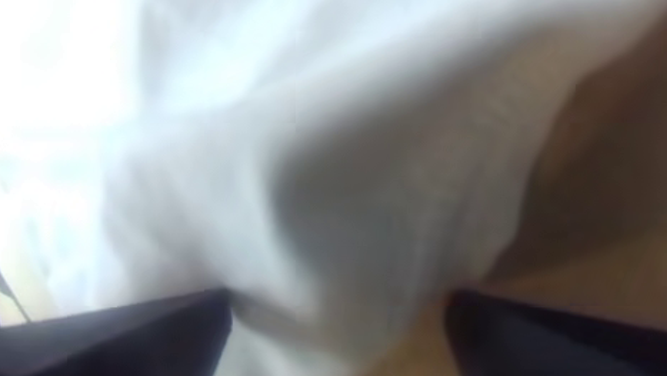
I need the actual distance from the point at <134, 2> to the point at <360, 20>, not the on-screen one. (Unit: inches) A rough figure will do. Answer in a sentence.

That's roughly 3 inches.

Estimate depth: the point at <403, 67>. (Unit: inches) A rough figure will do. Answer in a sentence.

I'd say 4 inches.

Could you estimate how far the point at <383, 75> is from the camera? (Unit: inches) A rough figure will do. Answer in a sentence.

I'd estimate 4 inches.

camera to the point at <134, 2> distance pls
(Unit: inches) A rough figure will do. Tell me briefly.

Somewhere near 6 inches.

